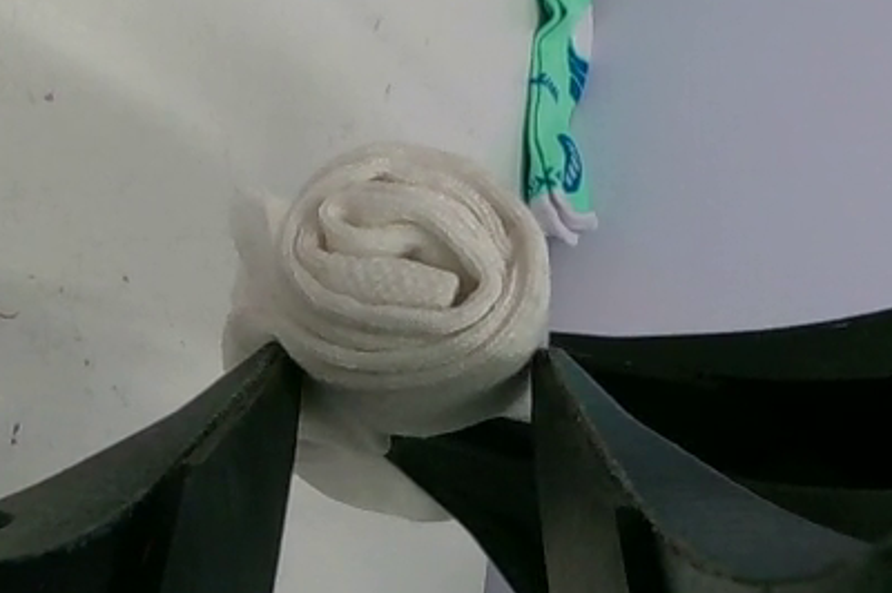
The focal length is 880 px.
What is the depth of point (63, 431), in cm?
27.9
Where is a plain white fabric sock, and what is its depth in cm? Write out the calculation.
Pixel: (398, 279)
Edges: (229, 317), (543, 341)
Apparent size = √((543 - 229)² + (341 - 317)²) = 315 px
True size ≈ 5.0 cm
Distance = focal length × true size / apparent size = 880 × 5.0 / 315 = 14.0 cm
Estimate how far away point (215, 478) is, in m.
0.097
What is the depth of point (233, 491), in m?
0.105
